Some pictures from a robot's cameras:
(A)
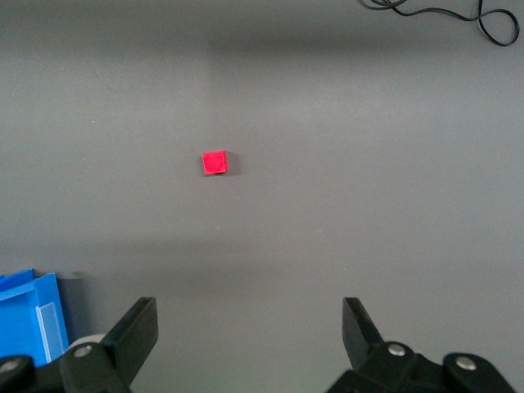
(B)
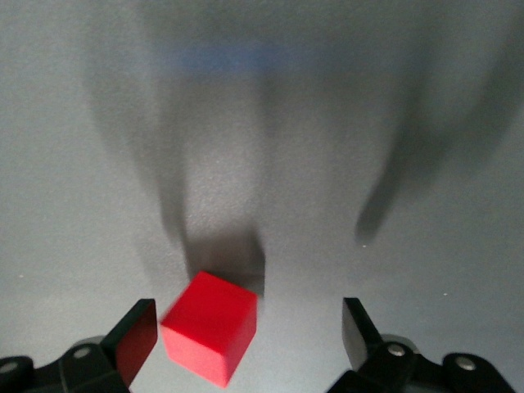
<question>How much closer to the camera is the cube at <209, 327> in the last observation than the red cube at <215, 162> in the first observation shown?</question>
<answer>42.4 cm.</answer>
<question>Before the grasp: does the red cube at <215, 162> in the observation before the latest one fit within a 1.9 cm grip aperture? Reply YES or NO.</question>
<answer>NO.</answer>
